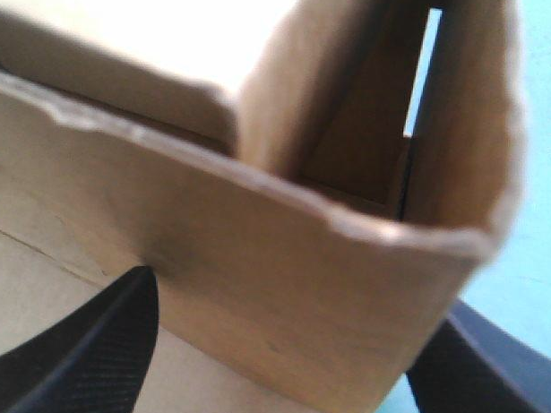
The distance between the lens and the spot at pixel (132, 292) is 10 centimetres.
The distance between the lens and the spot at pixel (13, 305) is 23 centimetres.
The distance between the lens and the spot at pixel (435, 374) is 10 centimetres.
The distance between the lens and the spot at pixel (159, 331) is 21 centimetres.
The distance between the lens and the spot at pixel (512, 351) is 8 centimetres.
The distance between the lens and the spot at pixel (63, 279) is 23 centimetres.
